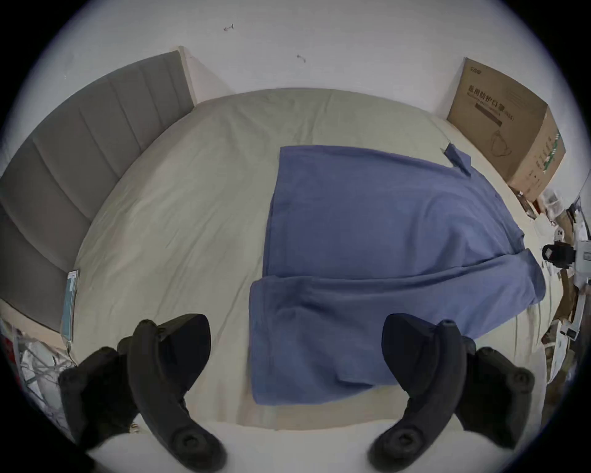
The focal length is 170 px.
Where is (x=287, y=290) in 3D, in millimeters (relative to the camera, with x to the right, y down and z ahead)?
(-9, 57, 180)

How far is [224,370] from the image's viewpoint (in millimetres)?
134

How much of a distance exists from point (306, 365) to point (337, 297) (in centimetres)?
7.8

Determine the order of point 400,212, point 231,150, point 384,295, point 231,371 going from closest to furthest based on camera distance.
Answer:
1. point 231,371
2. point 384,295
3. point 400,212
4. point 231,150

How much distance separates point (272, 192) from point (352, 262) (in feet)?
0.500

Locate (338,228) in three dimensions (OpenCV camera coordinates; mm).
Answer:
(54, -12, 220)

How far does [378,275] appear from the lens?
0.187m

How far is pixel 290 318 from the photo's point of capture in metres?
0.165

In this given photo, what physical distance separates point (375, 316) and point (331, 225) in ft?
0.403

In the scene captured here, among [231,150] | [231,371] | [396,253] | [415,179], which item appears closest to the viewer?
[231,371]

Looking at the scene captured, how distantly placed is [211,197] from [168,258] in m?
0.116

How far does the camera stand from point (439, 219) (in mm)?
228

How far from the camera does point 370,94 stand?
0.663 metres

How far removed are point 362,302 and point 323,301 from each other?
42mm

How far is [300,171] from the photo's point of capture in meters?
0.280

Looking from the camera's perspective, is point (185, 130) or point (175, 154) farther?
point (185, 130)

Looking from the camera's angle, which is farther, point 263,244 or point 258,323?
point 263,244

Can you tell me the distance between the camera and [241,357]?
0.469 feet

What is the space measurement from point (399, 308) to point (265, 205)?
0.215 m

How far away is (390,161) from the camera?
303 millimetres

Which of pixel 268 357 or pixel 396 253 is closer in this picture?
pixel 268 357

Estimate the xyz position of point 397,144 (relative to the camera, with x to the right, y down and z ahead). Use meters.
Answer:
(0.251, -0.230, 0.347)

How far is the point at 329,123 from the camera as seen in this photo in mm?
392
